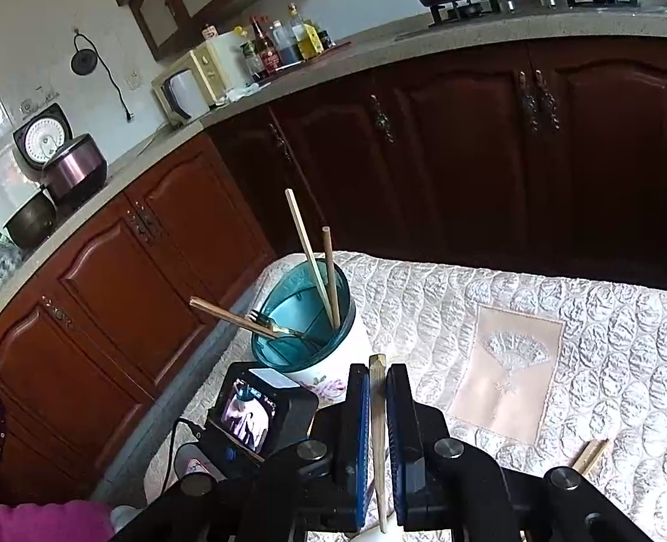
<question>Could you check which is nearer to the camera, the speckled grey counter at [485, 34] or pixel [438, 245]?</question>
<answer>the speckled grey counter at [485, 34]</answer>
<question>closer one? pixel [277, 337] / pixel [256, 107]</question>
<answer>Should be pixel [277, 337].</answer>
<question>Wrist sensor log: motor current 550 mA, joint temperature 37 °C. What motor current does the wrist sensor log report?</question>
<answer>The reported motor current is 550 mA.</answer>
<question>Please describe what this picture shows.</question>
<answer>The picture shows a tilted view of a kitchen with dark reddish-brown cabinets and a long counter, where a black gripper holds a wooden stick over a white quilted cover near a bin containing utensils.</answer>
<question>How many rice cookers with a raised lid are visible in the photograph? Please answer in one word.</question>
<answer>One</answer>
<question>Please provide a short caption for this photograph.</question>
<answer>A robotic gripper holds a wooden stick above a quilted surface in a kitchen.</answer>
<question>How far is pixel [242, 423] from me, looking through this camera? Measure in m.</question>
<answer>About 0.268 meters.</answer>
